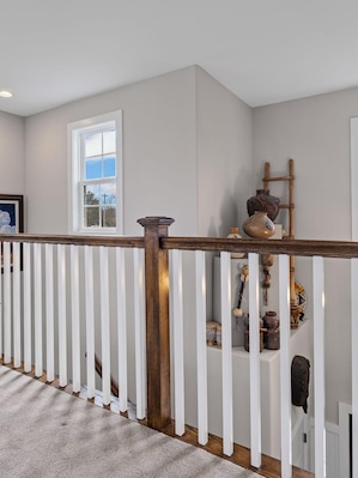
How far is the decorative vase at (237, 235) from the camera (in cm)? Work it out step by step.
Edge pixels: (232, 227), (237, 259)
Physical size: about 30.1 cm
Size in the image = sqrt((237 - 232)^2 + (259 - 227)^2) = 32 px
Focal length: about 370 px
Depth = focal length * physical size / size in the image = 370 * 30.1 / 32 = 348.0 cm
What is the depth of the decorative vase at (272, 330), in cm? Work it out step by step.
Edge pixels: (271, 310), (272, 350)
Physical size: about 33.8 cm
Size in the image = sqrt((272 - 271)^2 + (350 - 310)^2) = 40 px
Depth = focal length * physical size / size in the image = 370 * 33.8 / 40 = 312.6 cm
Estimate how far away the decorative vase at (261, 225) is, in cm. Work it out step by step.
Edge pixels: (242, 225), (275, 225)
Physical size: about 29.9 cm
Size in the image = 275 - 242 = 33 px
Depth = focal length * physical size / size in the image = 370 * 29.9 / 33 = 335.2 cm
